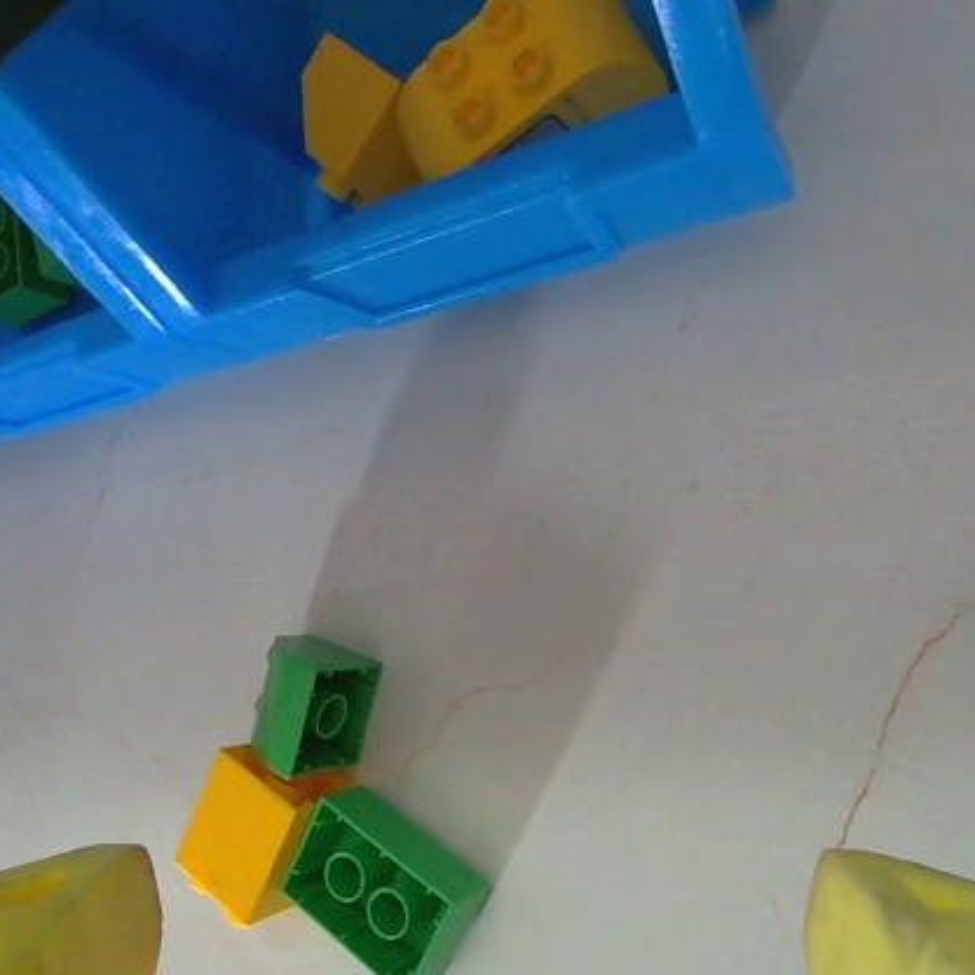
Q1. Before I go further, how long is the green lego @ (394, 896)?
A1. About 51 mm

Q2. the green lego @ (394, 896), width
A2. About 36 mm

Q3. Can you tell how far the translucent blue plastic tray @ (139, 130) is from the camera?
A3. About 220 mm

